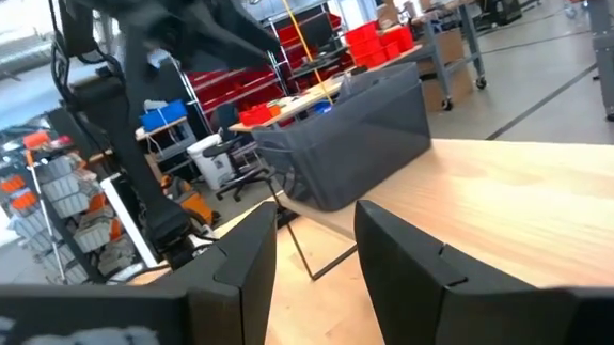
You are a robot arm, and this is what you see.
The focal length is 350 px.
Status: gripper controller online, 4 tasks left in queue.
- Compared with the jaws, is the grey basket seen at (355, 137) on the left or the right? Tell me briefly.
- To reach the grey basket seen at (355, 137), the hand has to go right.
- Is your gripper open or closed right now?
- Your gripper is open, with a gap between its two fingers.
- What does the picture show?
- A tilted view past black gripper fingers shows a dark grey bin on a wooden table, with a black robot arm to the left and a cluttered workshop of red and grey bins behind.
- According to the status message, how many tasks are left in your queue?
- 4 tasks
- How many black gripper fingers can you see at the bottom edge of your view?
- Two fingers
